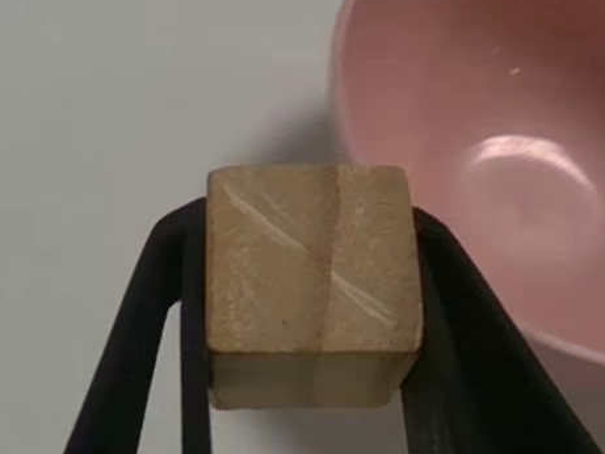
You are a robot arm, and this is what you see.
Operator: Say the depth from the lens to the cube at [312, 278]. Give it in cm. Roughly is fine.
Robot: 13 cm
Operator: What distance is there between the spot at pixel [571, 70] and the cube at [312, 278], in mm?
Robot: 193 mm
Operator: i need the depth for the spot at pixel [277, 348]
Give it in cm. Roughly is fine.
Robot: 12 cm
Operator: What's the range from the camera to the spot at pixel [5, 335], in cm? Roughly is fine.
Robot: 25 cm
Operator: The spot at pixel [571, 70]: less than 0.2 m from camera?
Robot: no
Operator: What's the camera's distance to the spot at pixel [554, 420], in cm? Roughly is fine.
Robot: 10 cm
